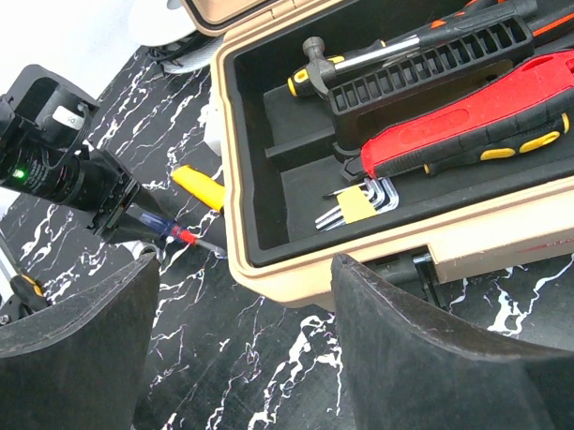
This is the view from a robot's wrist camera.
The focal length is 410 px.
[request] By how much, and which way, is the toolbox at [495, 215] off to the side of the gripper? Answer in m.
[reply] right 0.131
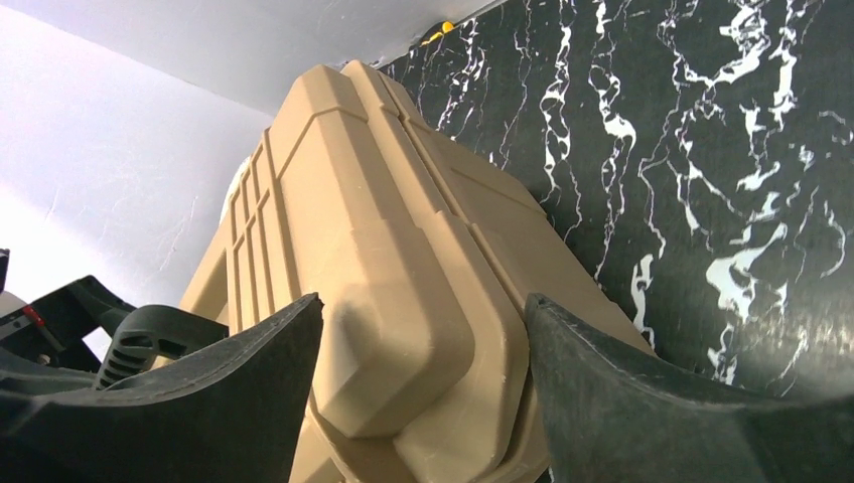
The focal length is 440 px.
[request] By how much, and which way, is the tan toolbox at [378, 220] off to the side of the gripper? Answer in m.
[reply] left 0.017
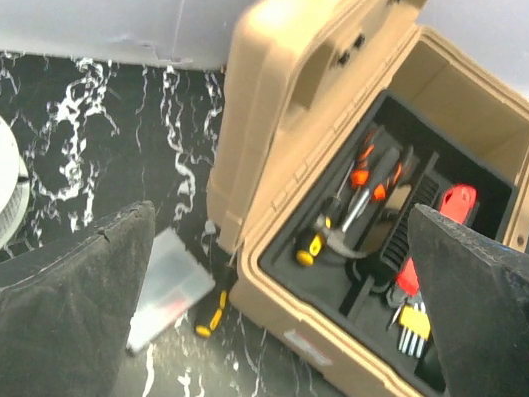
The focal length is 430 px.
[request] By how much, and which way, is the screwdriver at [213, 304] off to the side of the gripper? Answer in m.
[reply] left 0.080
